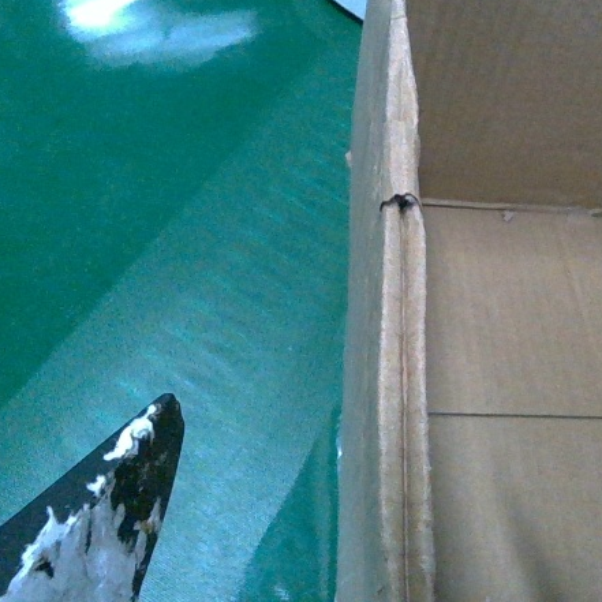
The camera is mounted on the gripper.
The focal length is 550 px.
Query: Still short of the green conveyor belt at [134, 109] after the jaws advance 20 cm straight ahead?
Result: yes
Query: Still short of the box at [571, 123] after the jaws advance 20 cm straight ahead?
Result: yes
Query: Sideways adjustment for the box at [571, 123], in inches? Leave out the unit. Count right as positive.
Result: 4.3
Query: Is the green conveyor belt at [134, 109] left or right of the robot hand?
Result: left
